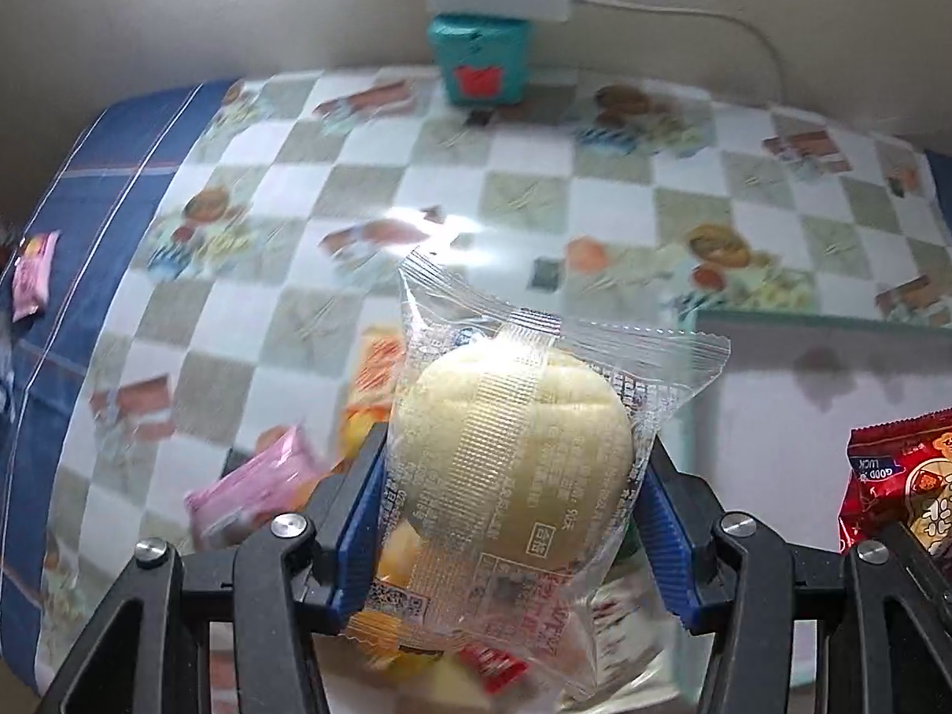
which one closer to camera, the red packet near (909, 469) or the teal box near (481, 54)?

The red packet, by the look of it.

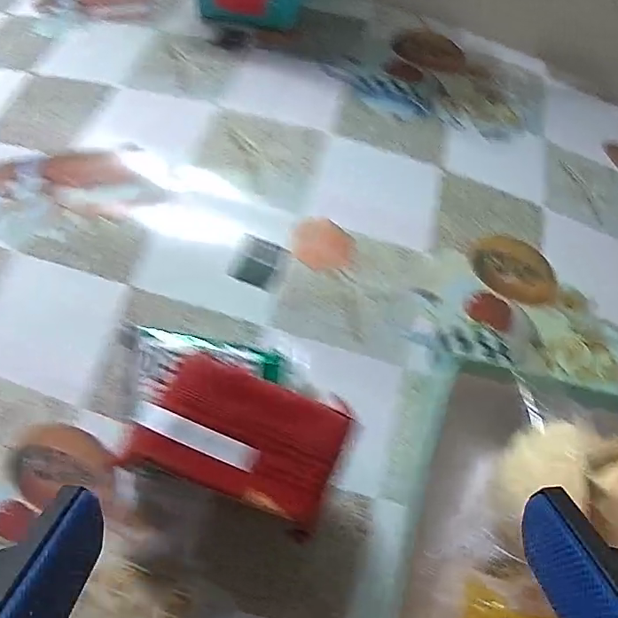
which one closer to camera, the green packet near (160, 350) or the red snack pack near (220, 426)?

The red snack pack, by the look of it.

